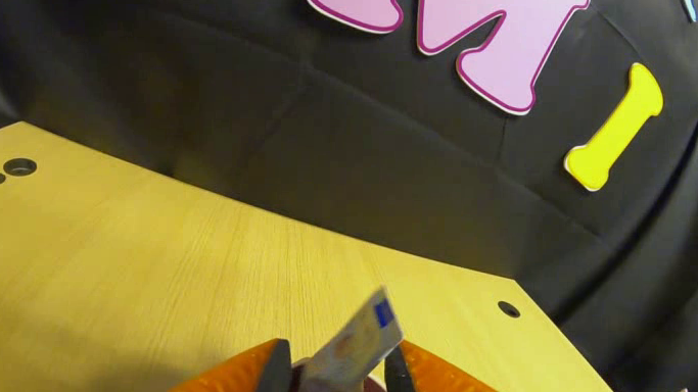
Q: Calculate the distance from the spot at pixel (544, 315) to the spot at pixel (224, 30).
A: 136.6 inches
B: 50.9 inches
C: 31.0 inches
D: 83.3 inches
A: C
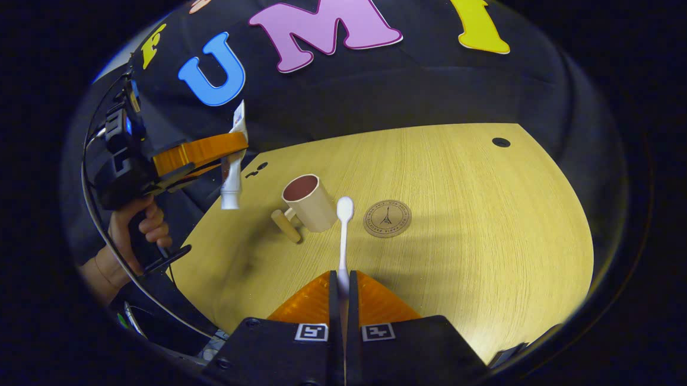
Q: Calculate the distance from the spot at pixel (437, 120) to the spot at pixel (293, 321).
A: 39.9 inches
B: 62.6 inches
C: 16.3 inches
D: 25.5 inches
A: D
